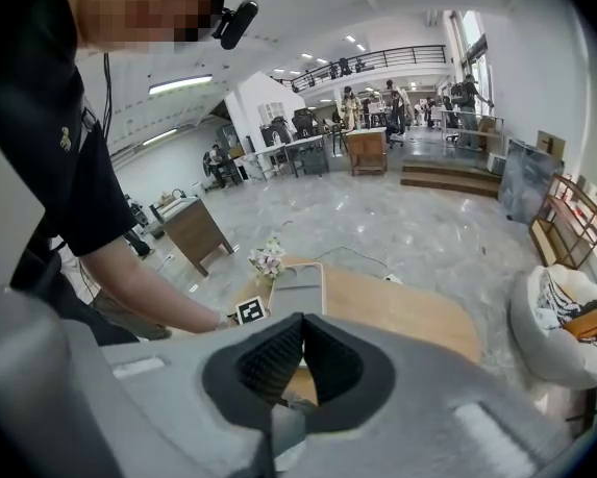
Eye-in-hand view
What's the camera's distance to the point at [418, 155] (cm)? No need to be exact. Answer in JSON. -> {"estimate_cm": 225}
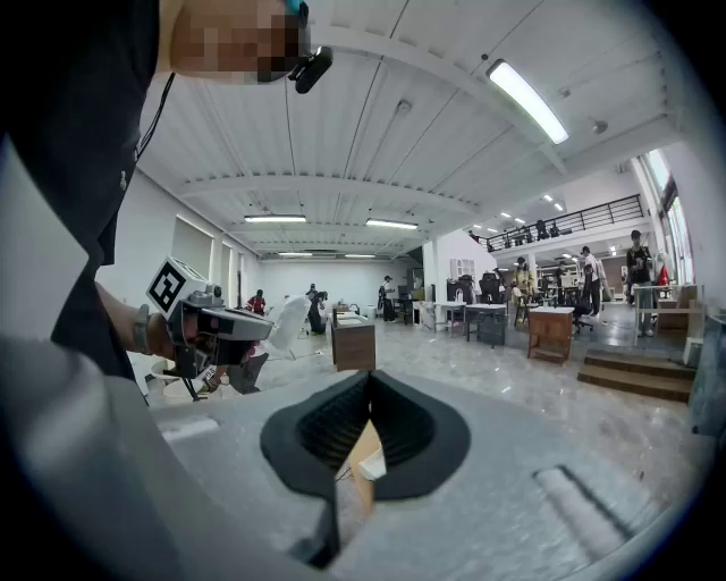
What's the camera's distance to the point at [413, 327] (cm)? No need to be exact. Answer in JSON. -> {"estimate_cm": 495}
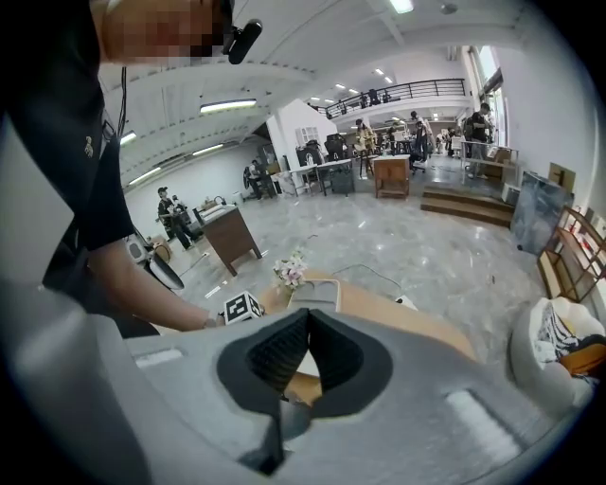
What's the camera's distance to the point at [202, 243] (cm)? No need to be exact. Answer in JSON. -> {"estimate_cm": 312}
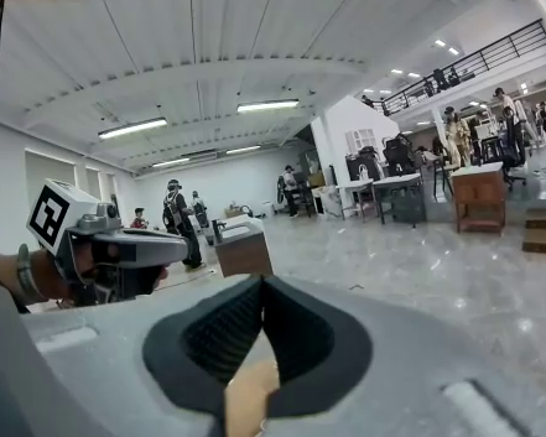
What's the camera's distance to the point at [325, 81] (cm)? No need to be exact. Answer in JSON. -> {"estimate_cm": 294}
